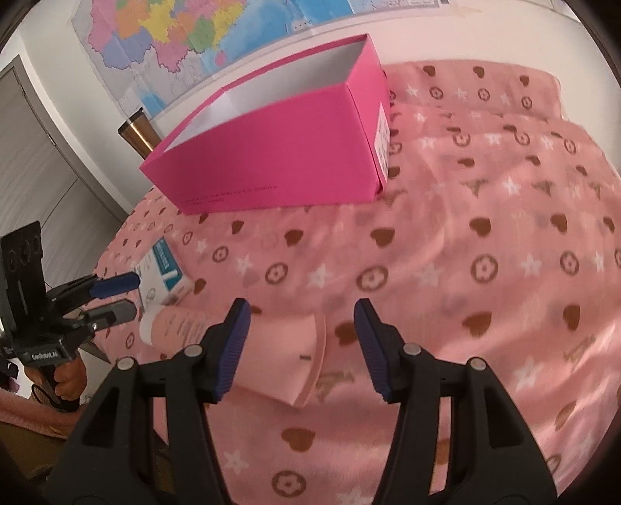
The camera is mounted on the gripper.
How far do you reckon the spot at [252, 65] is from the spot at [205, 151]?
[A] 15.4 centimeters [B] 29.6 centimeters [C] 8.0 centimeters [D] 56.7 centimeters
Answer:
B
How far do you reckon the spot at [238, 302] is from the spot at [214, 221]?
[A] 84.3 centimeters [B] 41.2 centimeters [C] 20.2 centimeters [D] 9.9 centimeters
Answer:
C
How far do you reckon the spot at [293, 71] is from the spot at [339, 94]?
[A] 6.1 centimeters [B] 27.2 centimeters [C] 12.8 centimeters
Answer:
B
